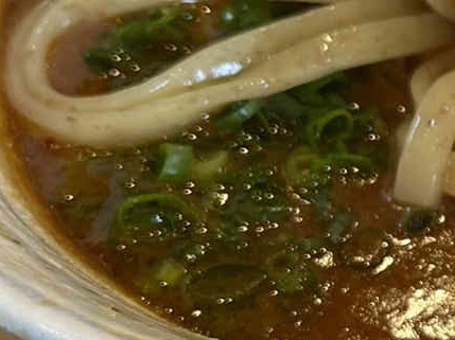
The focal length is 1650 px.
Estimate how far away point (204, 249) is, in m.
0.201
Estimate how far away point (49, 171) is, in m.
0.206
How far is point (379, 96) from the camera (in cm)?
22.0
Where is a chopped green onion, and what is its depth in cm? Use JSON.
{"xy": [153, 215], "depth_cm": 20.3}
